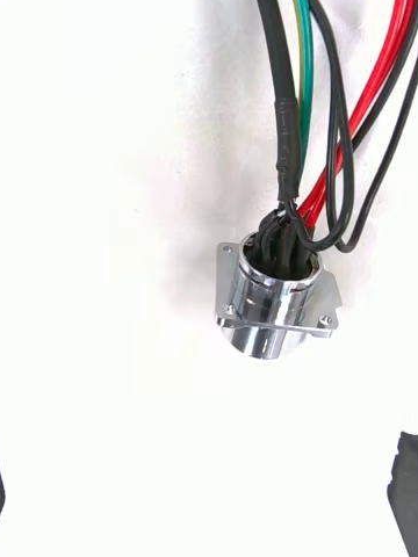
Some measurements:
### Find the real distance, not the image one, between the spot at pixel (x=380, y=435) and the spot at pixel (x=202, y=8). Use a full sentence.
The direct distance between the spot at pixel (x=380, y=435) and the spot at pixel (x=202, y=8) works out to 14.1cm.

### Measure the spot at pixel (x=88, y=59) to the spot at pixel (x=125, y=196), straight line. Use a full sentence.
The distance separating the spot at pixel (x=88, y=59) and the spot at pixel (x=125, y=196) is roughly 4.2cm.

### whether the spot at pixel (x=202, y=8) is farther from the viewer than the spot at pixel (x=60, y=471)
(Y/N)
N

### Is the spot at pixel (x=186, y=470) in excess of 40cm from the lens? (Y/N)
N

